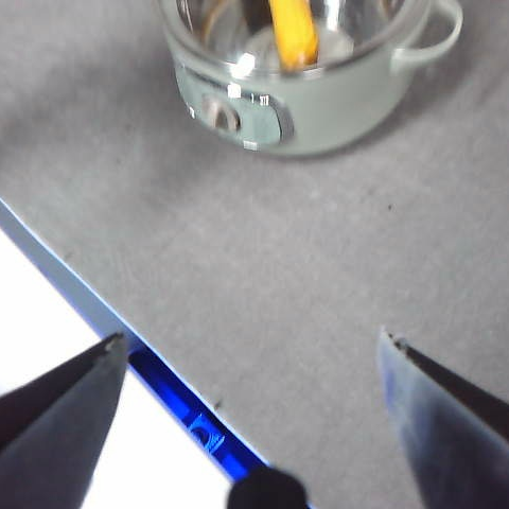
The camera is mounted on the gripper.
If the gripper had to move its fingertip point to the corn, what x, y, z displacement in cm along the camera axes (x forward, y left, z up) would that be? -> (30.7, -3.0, 23.0)
